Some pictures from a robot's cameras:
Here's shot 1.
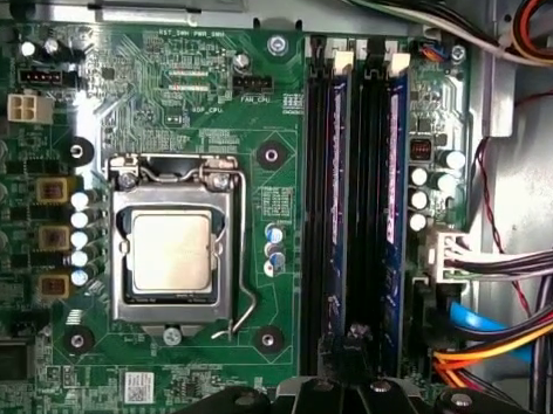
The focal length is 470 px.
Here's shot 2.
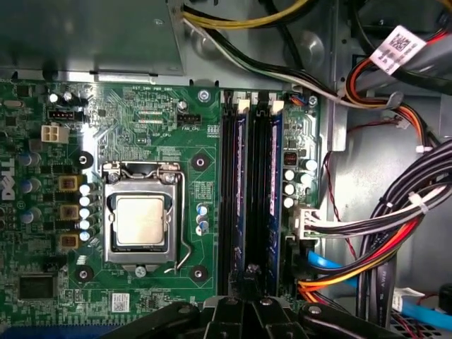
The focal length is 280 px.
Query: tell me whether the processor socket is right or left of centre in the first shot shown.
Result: left
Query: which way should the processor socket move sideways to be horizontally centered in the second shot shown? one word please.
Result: right
